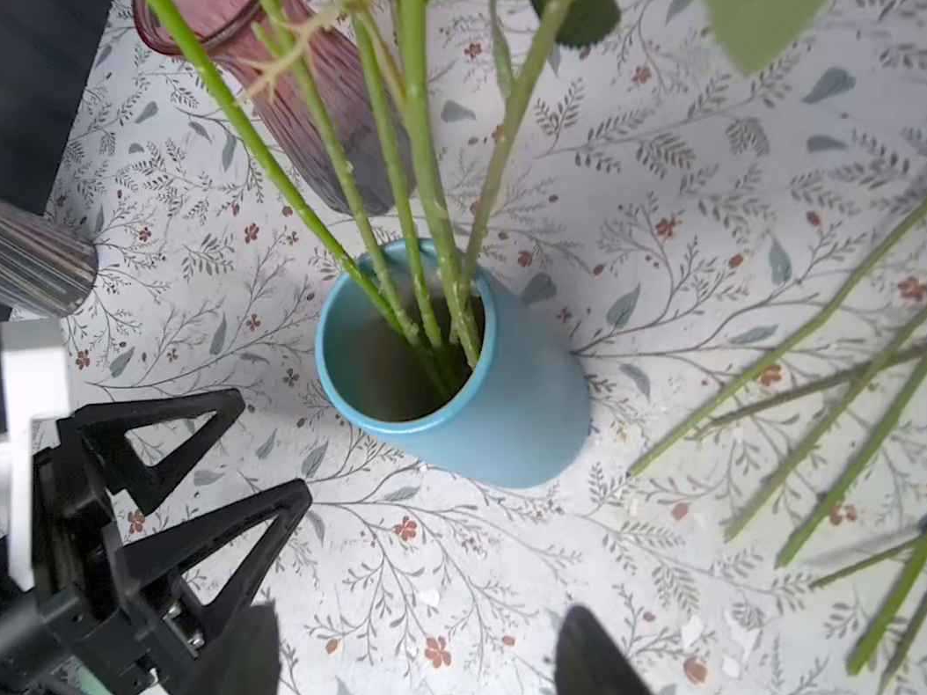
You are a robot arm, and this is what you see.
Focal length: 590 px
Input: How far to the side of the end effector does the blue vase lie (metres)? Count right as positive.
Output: 0.036
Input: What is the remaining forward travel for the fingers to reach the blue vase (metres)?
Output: 0.145
